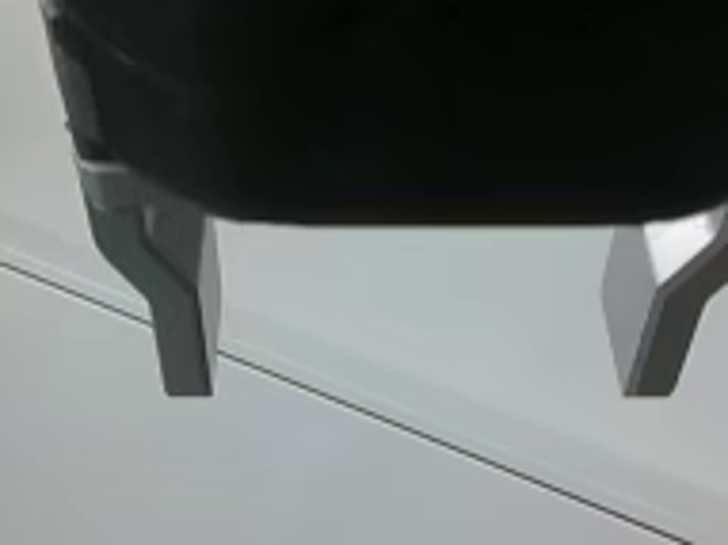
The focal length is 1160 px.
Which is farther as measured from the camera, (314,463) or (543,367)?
(543,367)

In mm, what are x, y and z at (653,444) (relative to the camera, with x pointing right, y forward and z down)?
(340, 1365, 202)

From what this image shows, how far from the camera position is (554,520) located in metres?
1.144

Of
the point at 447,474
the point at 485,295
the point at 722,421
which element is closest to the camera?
the point at 447,474

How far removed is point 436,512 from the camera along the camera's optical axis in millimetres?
1184

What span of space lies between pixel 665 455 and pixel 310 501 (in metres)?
0.430

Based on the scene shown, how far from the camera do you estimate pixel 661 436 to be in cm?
136.2

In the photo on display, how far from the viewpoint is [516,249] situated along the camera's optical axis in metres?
1.429

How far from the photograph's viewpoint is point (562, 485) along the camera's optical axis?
1.147 meters

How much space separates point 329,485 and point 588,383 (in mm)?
362

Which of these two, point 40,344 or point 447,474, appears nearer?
point 447,474

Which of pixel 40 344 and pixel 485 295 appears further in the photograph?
pixel 485 295

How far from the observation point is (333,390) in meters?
1.232

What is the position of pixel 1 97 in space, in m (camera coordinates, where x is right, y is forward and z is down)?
(-0.529, 1.692, -0.256)

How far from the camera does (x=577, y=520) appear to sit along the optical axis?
1136 mm

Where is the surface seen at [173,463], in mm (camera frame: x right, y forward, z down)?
(-214, 1285, 214)

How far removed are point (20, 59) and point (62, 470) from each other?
26.04 inches

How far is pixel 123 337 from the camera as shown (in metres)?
1.313

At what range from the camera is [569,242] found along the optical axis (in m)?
1.408

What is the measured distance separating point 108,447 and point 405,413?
1.164 ft

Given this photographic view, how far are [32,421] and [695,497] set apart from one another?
75.7 cm

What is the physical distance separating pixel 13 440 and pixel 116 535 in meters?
0.174

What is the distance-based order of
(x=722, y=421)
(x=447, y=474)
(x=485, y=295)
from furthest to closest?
(x=485, y=295)
(x=722, y=421)
(x=447, y=474)
